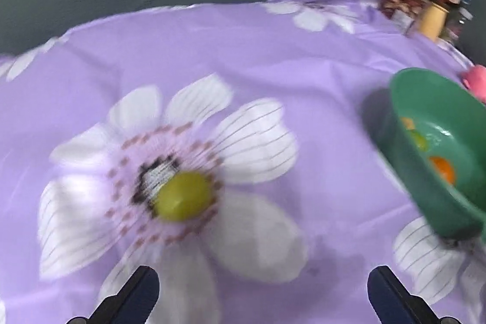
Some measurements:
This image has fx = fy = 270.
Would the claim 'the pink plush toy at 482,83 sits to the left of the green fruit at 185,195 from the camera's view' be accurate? no
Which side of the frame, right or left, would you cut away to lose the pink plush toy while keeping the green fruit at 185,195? right
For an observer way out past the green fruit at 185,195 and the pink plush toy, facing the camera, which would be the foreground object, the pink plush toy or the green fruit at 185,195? the pink plush toy
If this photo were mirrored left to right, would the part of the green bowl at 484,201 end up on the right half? no
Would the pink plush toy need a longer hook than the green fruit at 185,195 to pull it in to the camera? yes
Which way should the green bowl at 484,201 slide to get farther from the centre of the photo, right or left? right
